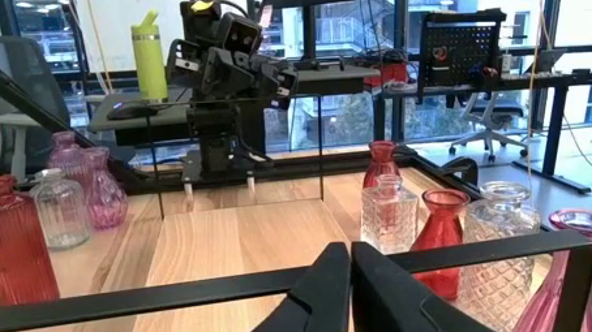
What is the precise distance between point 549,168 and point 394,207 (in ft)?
11.30

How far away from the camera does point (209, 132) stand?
0.67 metres

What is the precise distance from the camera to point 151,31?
1214 mm

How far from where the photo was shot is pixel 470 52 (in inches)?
95.75

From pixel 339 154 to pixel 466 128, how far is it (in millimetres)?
3430

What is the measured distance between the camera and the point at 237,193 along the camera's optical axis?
2.322 feet

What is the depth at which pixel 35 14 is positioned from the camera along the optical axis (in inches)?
128.98

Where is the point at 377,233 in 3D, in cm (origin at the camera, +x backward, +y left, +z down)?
(-48.6, -9.5, 7.9)

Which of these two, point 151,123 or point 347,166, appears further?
point 347,166

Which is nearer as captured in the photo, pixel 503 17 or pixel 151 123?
pixel 151 123

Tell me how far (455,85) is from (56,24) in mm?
2939

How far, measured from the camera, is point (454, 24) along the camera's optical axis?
2.35m

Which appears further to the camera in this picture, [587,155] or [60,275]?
[587,155]

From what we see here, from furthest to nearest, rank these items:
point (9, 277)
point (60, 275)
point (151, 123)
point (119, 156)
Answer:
point (119, 156), point (151, 123), point (60, 275), point (9, 277)

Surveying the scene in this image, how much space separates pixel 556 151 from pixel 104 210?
11.666 feet

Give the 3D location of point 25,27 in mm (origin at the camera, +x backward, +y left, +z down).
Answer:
(-3287, 2043, -1042)

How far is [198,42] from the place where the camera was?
0.59m

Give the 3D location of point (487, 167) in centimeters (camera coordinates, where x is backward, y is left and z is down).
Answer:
(-350.0, -160.3, 1.2)

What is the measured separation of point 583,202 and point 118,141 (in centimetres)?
308.0

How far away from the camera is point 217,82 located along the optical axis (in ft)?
1.75

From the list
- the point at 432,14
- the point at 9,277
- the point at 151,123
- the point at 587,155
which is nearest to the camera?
the point at 9,277

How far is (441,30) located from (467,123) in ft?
5.88

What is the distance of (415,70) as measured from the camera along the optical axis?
2.97 metres
